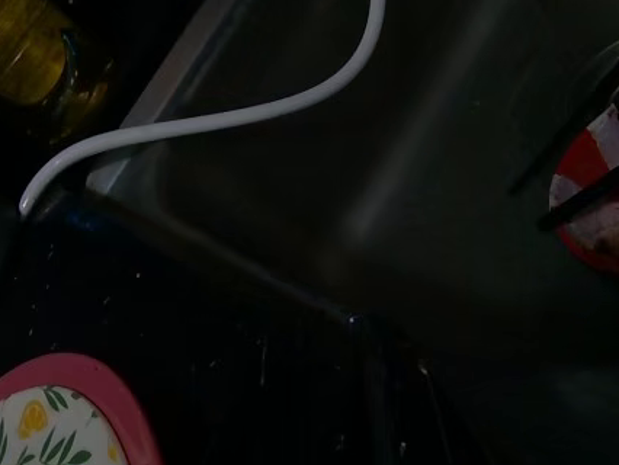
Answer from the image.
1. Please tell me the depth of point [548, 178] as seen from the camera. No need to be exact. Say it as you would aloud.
forty centimetres
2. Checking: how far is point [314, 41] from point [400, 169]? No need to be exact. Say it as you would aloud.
twelve centimetres
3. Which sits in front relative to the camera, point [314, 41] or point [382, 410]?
point [382, 410]
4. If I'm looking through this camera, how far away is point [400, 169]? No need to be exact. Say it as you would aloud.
forty-five centimetres
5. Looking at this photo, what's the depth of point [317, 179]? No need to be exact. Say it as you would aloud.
forty-two centimetres
